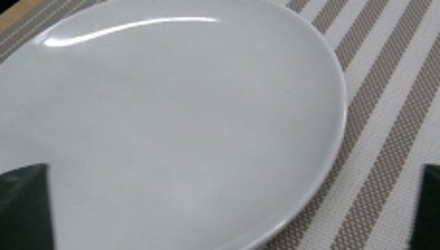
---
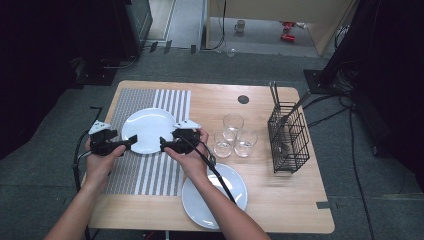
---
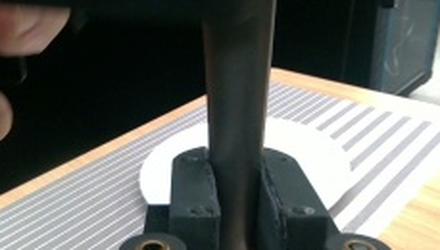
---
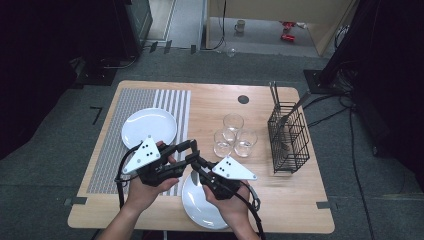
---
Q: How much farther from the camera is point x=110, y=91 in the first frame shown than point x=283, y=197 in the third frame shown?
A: 16 cm.
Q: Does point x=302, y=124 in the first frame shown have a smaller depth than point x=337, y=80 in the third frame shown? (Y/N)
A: Y.
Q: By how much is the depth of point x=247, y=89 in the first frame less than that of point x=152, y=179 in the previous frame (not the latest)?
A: 18 cm.
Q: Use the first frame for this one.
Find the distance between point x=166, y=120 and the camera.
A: 22 cm.
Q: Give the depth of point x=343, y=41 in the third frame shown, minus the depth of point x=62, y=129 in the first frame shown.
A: 121 cm.
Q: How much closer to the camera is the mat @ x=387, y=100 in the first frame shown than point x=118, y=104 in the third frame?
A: 106 cm.
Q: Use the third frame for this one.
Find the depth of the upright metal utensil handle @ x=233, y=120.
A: 8 cm.
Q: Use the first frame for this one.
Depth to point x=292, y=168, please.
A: 18 cm.
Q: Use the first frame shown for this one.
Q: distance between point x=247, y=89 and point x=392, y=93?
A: 7 cm.
